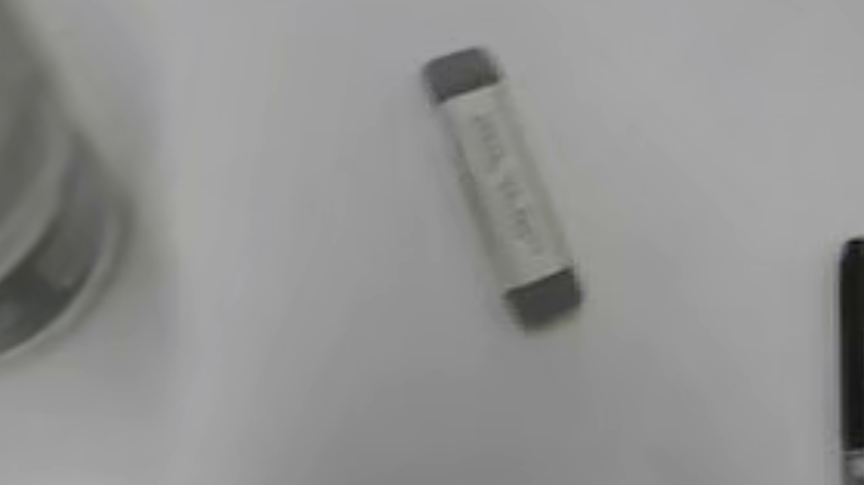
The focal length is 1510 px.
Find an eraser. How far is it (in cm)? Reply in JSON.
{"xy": [523, 233], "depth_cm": 33.7}
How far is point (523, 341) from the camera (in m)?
0.343
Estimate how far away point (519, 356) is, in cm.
34.3
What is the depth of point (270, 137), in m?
0.338
